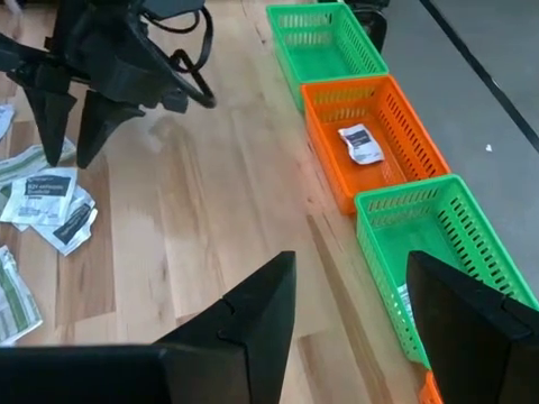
[request] If the camera turned toward the green basket seen at [414, 230] and badly overshot, from which edge of the view would the green basket seen at [414, 230] leave, right or left?
[reply] Left
[request] Should a rope on the green basket seen at [414, 230] be pulled leftwards to centre it in the frame?
[reply] Yes
